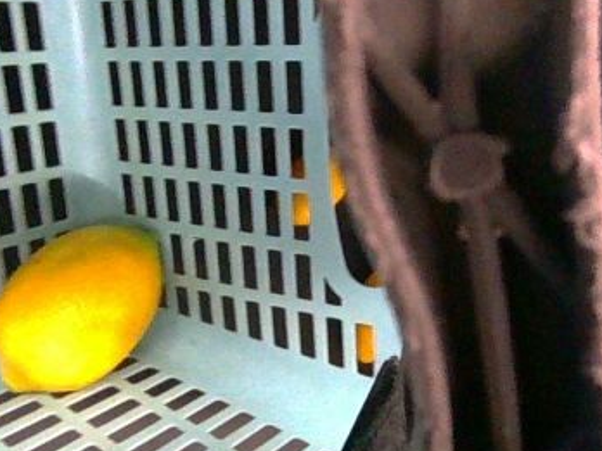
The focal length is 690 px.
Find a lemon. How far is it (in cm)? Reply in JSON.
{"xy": [78, 306], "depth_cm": 29.4}
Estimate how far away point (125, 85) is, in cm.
31.8
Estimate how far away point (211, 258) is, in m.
0.317
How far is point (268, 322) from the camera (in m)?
0.309
